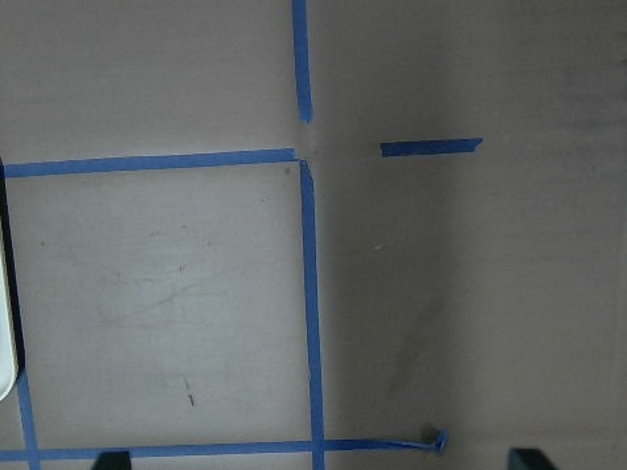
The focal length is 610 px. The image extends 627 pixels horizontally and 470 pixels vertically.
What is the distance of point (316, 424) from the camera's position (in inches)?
19.81

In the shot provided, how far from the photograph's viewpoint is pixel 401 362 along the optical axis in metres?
0.494

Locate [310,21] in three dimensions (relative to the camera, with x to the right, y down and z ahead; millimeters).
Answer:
(-3, -153, 440)

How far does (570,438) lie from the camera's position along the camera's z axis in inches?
20.11

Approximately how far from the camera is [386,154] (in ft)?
1.511

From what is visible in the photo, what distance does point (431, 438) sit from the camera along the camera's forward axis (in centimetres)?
50.8

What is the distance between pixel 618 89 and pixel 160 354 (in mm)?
400

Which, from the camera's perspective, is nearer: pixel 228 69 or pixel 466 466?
pixel 228 69

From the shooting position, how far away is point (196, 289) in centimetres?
47.8

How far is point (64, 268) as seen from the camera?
0.473m

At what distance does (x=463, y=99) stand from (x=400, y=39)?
0.210 feet

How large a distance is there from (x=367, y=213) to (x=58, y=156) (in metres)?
0.239

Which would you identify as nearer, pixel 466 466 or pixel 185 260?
pixel 185 260

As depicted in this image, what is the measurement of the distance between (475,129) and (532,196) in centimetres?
6.8

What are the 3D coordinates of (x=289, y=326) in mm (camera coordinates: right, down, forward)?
(-20, 72, 486)

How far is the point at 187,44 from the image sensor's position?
441mm

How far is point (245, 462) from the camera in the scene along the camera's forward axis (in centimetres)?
50.9

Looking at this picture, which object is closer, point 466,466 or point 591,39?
point 591,39

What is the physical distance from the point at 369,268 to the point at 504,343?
0.405ft

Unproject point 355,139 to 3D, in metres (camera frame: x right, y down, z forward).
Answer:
(0.031, -0.071, 0.458)

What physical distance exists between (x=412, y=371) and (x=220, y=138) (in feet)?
0.781
